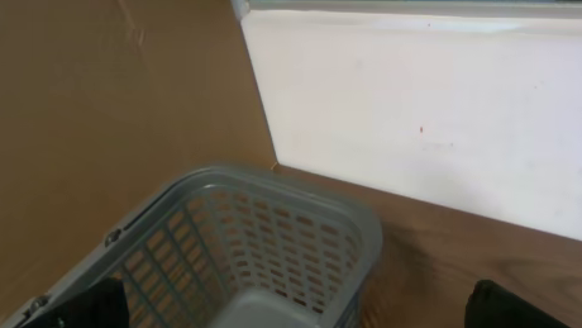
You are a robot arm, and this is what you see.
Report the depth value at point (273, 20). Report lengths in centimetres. Approx. 75.2 centimetres
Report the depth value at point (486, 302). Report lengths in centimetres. Approx. 8.6 centimetres
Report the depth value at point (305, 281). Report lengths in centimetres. Approx. 59.4 centimetres
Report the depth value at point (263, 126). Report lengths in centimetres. Approx. 92.6 centimetres
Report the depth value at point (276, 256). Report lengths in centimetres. Approx. 60.5 centimetres
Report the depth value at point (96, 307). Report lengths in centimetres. Approx. 8.3 centimetres
